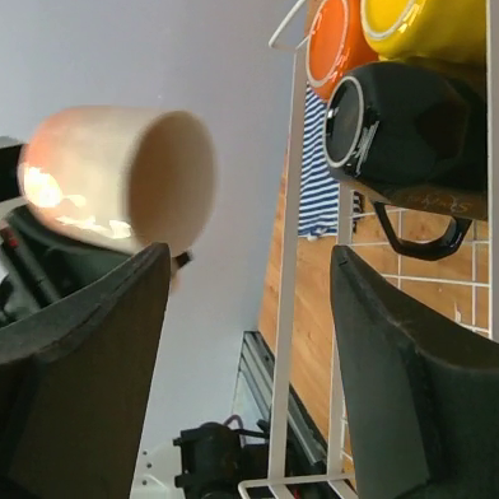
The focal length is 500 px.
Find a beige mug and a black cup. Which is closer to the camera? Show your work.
Beige mug: pixel (119, 178), depth ≈ 26.1 cm
Black cup: pixel (405, 124), depth ≈ 22.6 cm
Compare the depths: 22.6 < 26.1
Answer: black cup
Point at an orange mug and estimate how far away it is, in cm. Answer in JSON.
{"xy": [340, 49], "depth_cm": 33.0}
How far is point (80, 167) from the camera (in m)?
0.27
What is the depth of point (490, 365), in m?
0.06
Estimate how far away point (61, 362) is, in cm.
7.2
